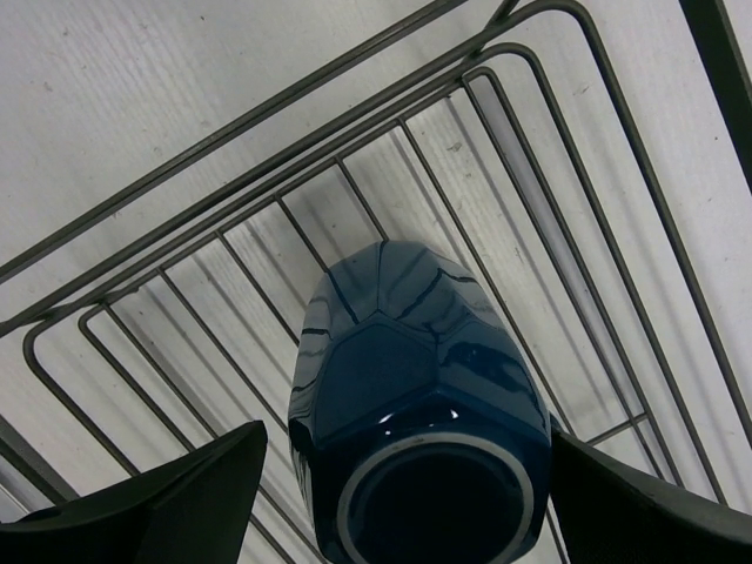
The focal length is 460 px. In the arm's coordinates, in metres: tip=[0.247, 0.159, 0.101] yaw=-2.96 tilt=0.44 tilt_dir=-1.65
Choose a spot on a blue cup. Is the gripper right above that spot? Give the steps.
Blue cup: pixel (421, 423)
Going straight down, the gripper lands at: (381, 344)
Gap right in the picture ≈ 0.002 m
Gap up in the picture ≈ 0.018 m (measured parallel to the ground, though from here the point appears below the landing spot)
Picture right, in the arm's axes = (cos(yaw), sin(yaw)) = (cos(-2.96), sin(-2.96)) = (-0.984, -0.181)
Picture up, in the arm's axes = (-sin(yaw), cos(yaw)) = (0.181, -0.984)
Move = gap right × picture right + gap up × picture up = 0.002 × (-0.984, -0.181) + 0.018 × (0.181, -0.984) = (0.001, -0.018) m
Target = tip + move = (0.247, 0.159) + (0.001, -0.018) = (0.248, 0.141) m
Distance to move = √(0.001² + (-0.018)²) = 0.018 m
Lined up (within 0.02 m)? 0.018 < 0.02, so yes
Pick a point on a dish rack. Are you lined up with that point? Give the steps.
Dish rack: pixel (256, 222)
Going straight down, the gripper lands at: (381, 344)
Gap right in the picture ≈ -0.049 m
Gap up in the picture ≈ 0.014 m
Picture right, in the arm's axes = (cos(yaw), sin(yaw)) = (cos(-2.96), sin(-2.96)) = (-0.984, -0.181)
Picture up, in the arm's axes = (-sin(yaw), cos(yaw)) = (0.181, -0.984)
Move = gap right × picture right + gap up × picture up = -0.049 × (-0.984, -0.181) + 0.014 × (0.181, -0.984) = (0.051, -0.005) m
Target = tip + move = (0.247, 0.159) + (0.051, -0.005) = (0.298, 0.154) m
Distance to move = √(0.051² + (-0.005)²) = 0.051 m
Lined up (within 0.02 m)? 0.051 ≥ 0.02, so no
